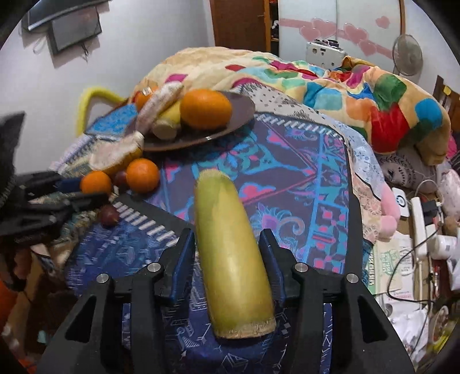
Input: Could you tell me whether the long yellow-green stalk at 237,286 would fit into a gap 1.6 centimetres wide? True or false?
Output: false
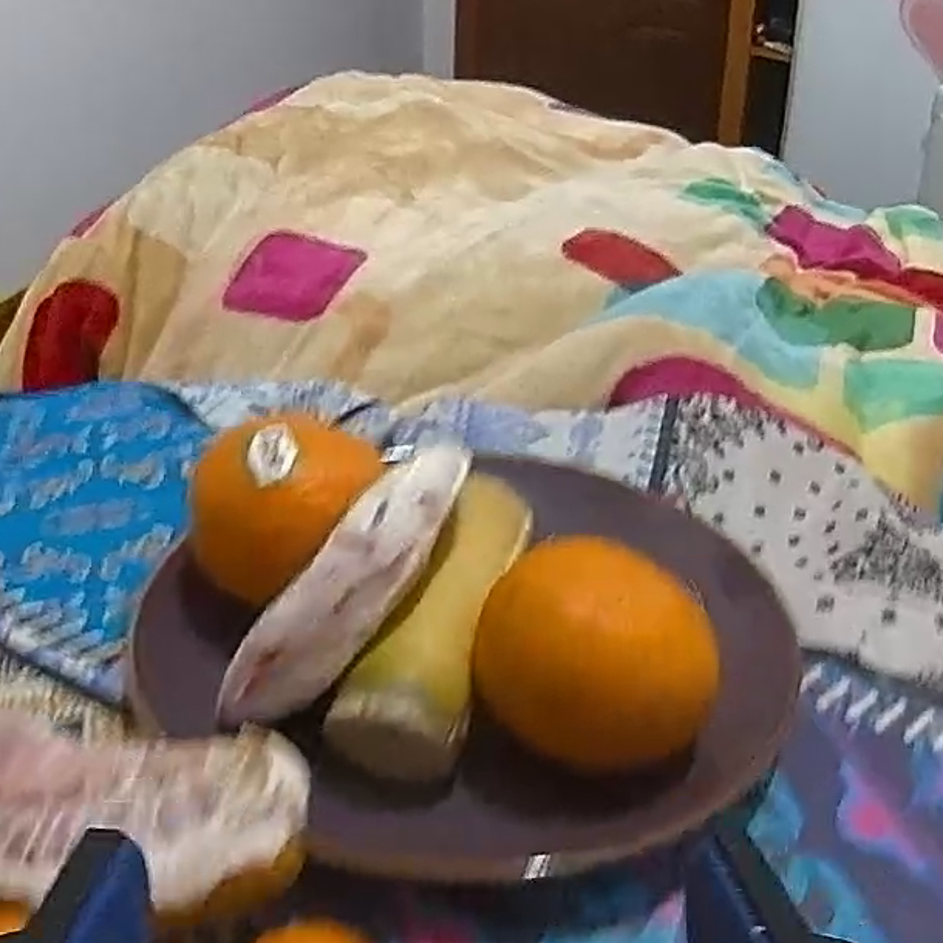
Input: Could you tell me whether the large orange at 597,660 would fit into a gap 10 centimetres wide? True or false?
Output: true
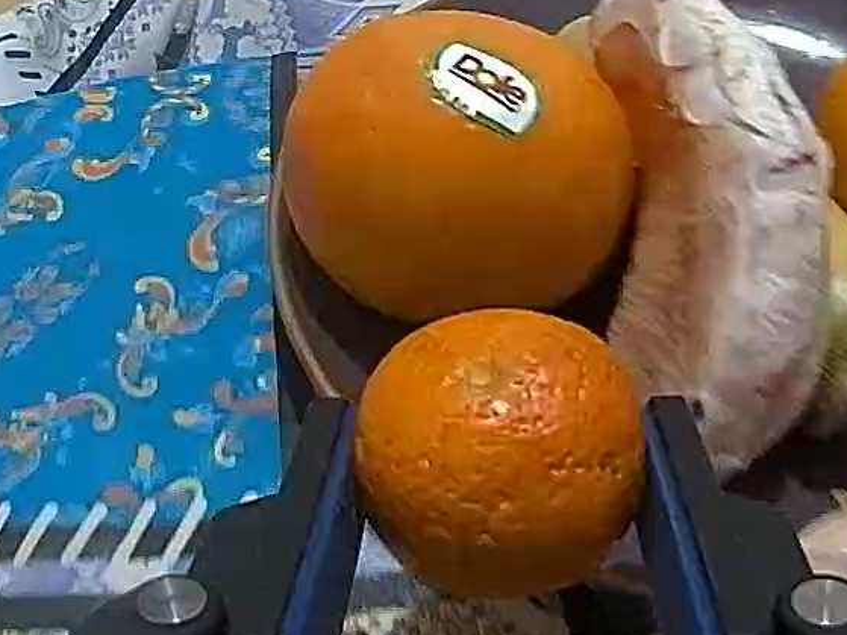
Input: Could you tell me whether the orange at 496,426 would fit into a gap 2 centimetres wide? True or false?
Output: false
